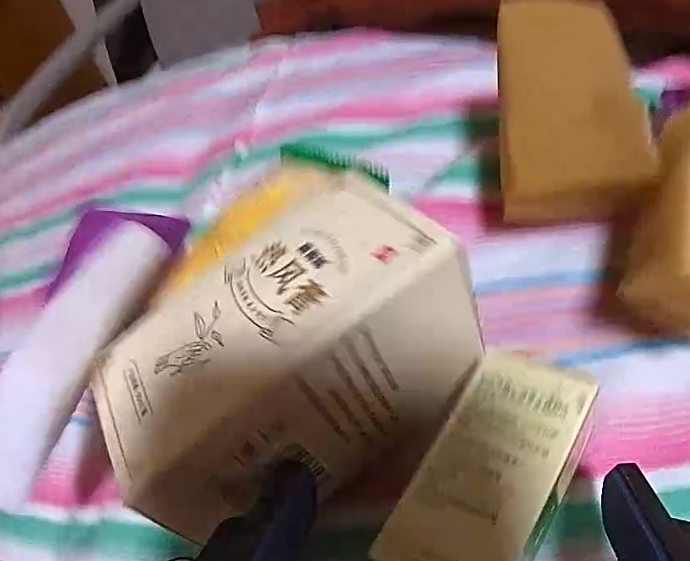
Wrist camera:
point x=467, y=98 depth from viewpoint: 9 inches
point x=374, y=253 vs point x=249, y=29 nearer: point x=374, y=253
point x=685, y=181 range from camera: 4 inches
farther from lens, point x=431, y=400 or point x=95, y=145: point x=95, y=145
straight-line distance point x=249, y=29 to point x=374, y=253: 35 inches
